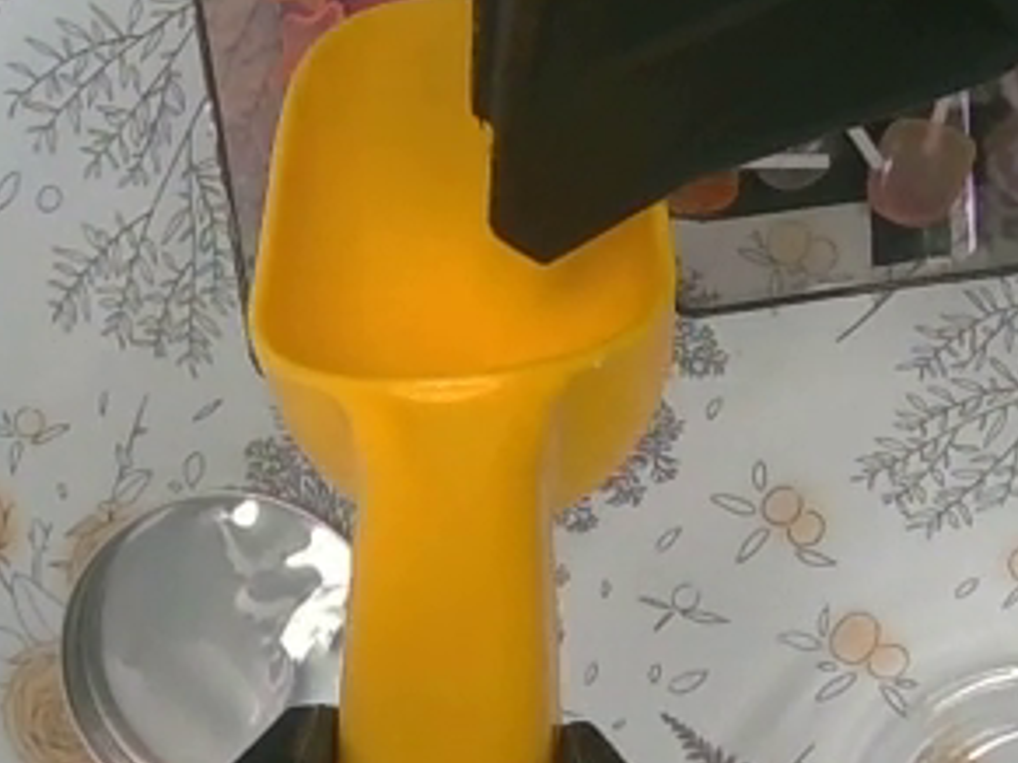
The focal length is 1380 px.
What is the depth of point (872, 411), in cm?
32.0
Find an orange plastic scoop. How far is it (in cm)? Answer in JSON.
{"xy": [467, 386], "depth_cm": 16.6}
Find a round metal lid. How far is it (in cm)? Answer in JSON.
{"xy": [211, 600], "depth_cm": 34.7}
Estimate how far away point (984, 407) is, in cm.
31.7
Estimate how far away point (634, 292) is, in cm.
18.9
